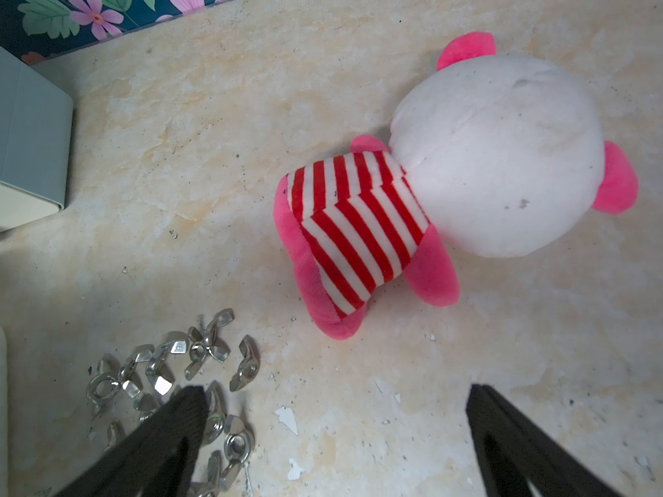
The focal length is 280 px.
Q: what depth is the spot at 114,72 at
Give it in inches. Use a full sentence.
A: Looking through the camera, the spot at 114,72 is about 12.5 in away.
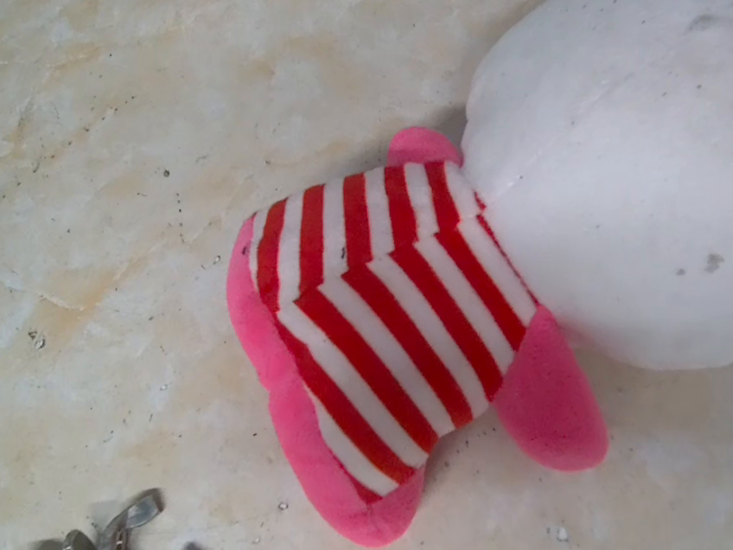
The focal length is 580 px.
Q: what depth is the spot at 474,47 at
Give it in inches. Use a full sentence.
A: Looking through the camera, the spot at 474,47 is about 10.1 in away.
